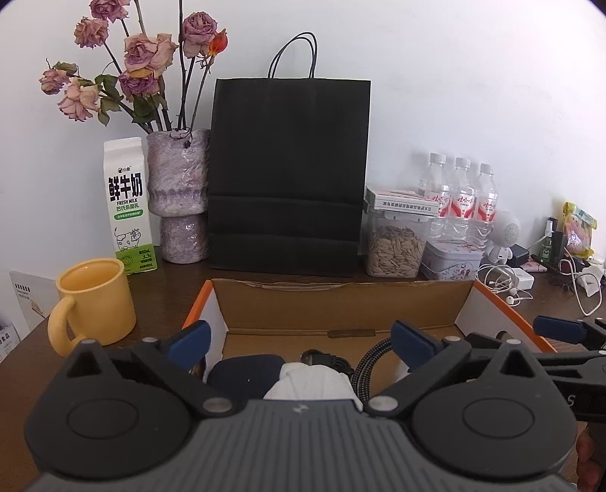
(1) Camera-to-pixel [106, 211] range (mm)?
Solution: 560 millimetres
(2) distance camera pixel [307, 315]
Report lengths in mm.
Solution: 314 millimetres
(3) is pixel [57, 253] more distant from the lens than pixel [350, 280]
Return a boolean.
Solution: True
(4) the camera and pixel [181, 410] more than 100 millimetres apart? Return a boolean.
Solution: False
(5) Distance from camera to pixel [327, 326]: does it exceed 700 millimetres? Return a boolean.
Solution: False
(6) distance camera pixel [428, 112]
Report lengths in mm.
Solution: 481 millimetres
